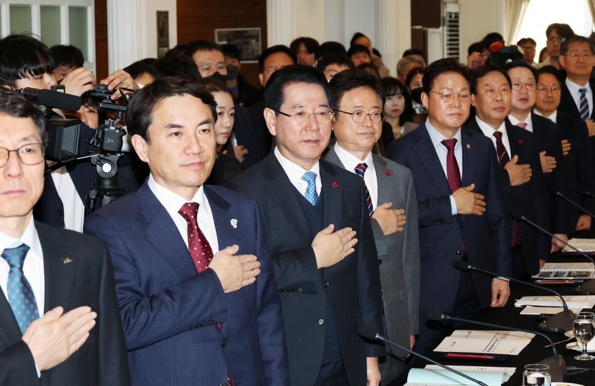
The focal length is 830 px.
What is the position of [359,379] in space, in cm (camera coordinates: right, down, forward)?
(21, 62, 276)

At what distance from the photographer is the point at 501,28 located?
1501 centimetres

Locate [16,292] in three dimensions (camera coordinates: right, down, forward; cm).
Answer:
(-60, 21, 176)

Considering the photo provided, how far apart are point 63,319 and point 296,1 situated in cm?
620

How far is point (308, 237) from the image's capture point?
2.71 meters

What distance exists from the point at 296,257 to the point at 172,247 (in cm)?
54

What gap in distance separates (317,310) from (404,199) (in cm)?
89

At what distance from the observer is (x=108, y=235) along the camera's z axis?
2.12 m

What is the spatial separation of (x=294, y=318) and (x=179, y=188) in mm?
664

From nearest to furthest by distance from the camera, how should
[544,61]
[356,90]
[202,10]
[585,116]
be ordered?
[356,90] < [585,116] < [202,10] < [544,61]

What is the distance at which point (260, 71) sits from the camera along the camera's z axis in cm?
577

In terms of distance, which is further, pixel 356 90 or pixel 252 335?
pixel 356 90

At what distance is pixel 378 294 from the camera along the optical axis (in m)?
2.90

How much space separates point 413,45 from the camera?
12377 mm

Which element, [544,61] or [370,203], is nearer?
[370,203]

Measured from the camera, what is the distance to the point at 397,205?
3.36 meters

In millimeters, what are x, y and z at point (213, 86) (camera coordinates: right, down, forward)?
(-393, -502, 3900)

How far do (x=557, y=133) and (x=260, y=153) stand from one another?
6.29 ft

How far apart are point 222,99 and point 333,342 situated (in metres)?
1.54

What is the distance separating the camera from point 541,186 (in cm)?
489

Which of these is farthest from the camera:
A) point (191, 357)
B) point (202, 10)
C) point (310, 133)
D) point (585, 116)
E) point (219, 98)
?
point (202, 10)

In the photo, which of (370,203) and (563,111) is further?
(563,111)

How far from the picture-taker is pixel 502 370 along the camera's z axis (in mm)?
2644
